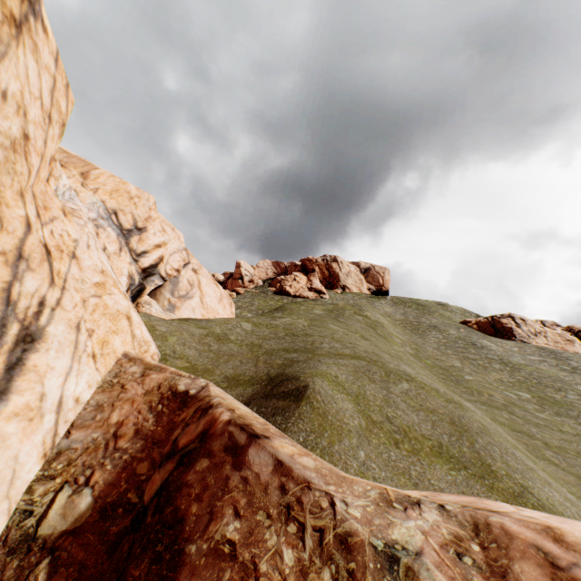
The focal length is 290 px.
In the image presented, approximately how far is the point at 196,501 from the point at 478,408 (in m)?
17.1

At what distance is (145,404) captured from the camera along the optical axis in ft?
23.6

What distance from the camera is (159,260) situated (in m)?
16.3

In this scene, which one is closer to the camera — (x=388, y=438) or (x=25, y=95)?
(x=25, y=95)

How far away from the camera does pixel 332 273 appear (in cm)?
7494

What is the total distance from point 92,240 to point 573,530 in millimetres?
12722

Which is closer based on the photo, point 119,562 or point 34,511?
point 119,562

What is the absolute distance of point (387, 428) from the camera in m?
7.91

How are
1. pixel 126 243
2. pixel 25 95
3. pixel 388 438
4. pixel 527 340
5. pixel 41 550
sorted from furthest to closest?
1. pixel 527 340
2. pixel 126 243
3. pixel 388 438
4. pixel 25 95
5. pixel 41 550

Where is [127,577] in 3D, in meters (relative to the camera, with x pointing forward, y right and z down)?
(3.53, -1.98, 3.49)

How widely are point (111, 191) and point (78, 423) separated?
12351 mm

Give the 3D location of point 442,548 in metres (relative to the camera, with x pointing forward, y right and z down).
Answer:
(3.61, 1.89, 3.21)

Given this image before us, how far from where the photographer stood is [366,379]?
33.3ft

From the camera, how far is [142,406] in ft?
23.4

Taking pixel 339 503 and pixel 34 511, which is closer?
pixel 339 503

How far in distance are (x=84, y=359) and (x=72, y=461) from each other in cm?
240

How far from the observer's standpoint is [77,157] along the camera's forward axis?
14.7m

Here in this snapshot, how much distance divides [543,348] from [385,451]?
162 ft

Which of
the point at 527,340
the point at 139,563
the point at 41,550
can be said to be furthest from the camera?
the point at 527,340

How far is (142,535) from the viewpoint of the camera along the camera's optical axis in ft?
13.2

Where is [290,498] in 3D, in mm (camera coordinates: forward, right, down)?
(3895, -6, 2793)

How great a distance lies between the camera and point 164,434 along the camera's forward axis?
626cm

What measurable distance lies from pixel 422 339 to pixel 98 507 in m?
36.5
